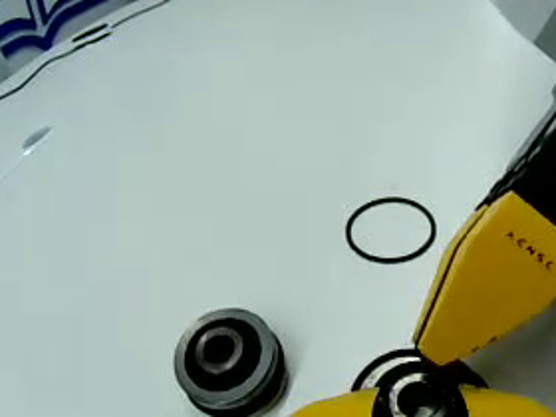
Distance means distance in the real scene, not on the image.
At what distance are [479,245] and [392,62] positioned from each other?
30.1 cm

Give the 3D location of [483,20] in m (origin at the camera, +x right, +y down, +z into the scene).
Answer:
(0.223, -0.219, 0.404)

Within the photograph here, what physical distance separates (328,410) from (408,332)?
0.242ft

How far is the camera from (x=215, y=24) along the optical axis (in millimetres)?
597

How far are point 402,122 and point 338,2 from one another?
0.368 metres

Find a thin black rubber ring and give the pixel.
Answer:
[366, 368]

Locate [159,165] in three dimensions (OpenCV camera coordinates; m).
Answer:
(-0.089, -0.030, 0.304)

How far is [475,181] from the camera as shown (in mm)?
208

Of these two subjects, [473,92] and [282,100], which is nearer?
[473,92]

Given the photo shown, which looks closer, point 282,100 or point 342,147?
point 342,147

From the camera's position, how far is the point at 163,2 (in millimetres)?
930

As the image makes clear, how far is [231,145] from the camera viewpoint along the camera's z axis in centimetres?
29.8

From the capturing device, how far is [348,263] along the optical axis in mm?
191

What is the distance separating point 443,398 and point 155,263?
0.165 m

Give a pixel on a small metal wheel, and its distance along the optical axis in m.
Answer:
(417,412), 0.119 m

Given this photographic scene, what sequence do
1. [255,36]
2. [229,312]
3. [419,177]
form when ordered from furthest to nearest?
1. [255,36]
2. [419,177]
3. [229,312]

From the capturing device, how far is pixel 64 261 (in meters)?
0.251

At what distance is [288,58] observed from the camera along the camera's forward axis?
40.9 cm

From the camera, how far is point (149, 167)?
12.06 inches
